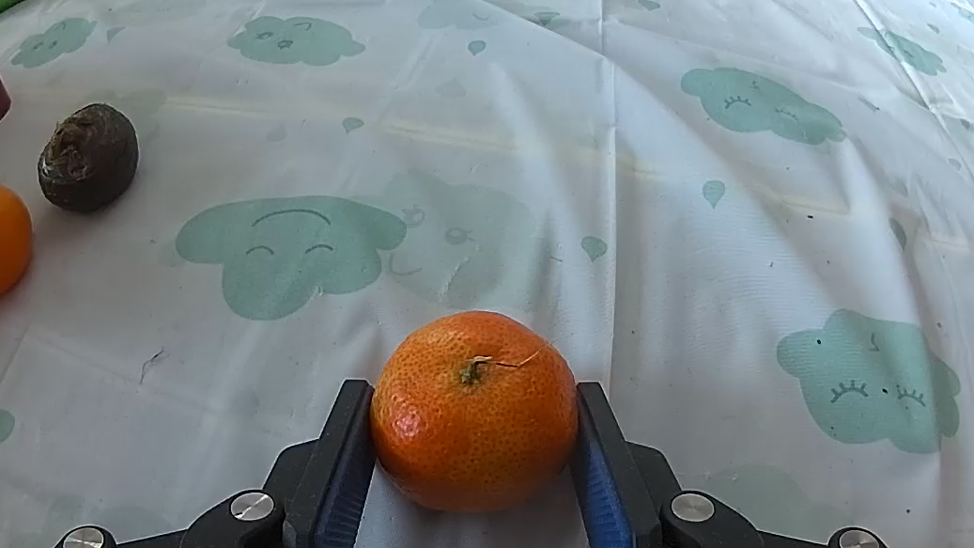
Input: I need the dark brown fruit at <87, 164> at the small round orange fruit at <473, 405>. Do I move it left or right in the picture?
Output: right
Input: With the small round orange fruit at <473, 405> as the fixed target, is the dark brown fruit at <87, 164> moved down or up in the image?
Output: down
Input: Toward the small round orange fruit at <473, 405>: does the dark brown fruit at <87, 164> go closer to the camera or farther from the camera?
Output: closer
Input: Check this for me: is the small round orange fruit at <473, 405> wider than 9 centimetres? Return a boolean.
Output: false
